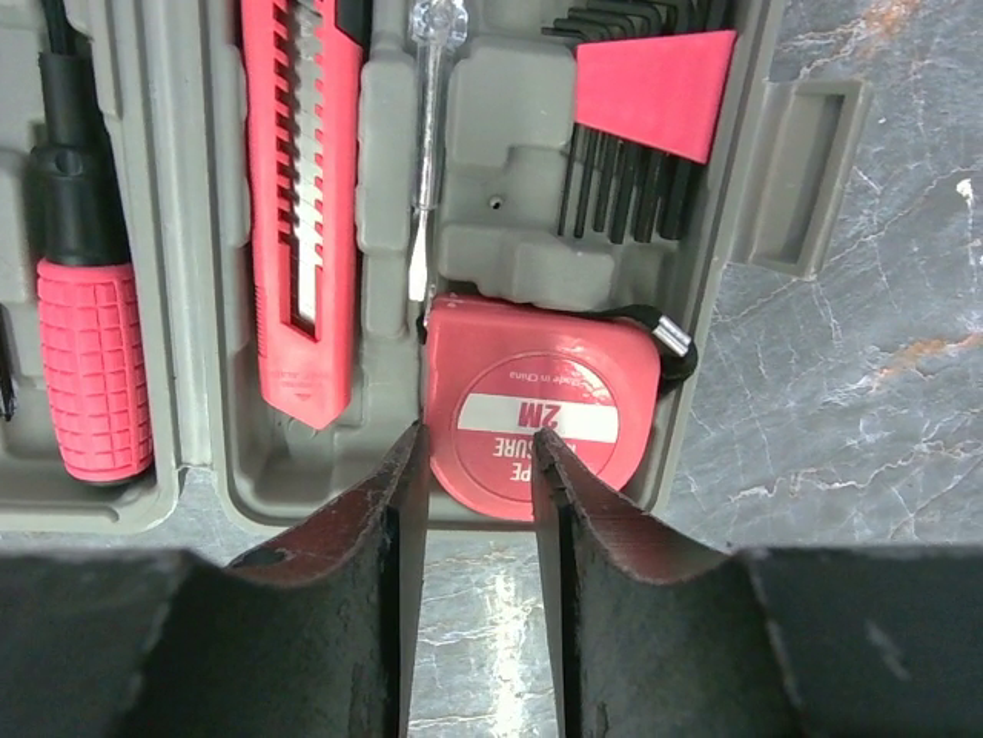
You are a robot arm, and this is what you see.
* **the utility knife sideways distance from gripper (metres; positive means right):** -0.041
* **measured fingertip distance to the red tape measure (metres):** 0.016
* **the utility knife approach-axis distance ahead of gripper (metres):** 0.033
* **the screwdriver offset left or right of the gripper (metres; positive means right):** -0.088
* **tool tip to the screwdriver along axis (metres):** 0.006
